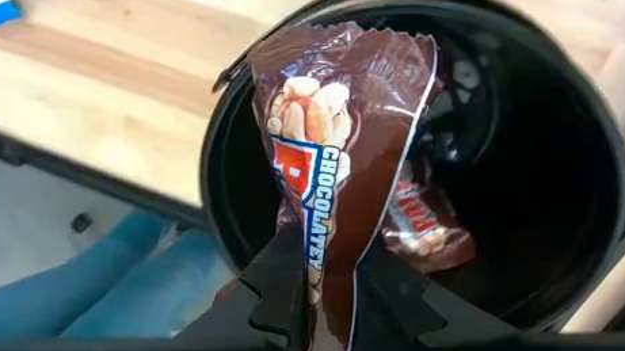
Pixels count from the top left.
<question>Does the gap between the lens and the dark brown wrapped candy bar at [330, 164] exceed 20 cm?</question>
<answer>nope</answer>
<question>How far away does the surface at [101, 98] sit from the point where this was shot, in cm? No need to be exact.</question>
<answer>roughly 30 cm</answer>
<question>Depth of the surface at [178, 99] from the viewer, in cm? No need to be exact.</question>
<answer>roughly 29 cm</answer>
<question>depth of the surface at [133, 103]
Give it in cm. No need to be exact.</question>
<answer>roughly 29 cm</answer>
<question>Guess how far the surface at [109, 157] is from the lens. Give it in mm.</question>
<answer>roughly 318 mm</answer>
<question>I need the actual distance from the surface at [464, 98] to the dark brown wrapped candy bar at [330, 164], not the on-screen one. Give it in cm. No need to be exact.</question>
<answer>roughly 18 cm</answer>
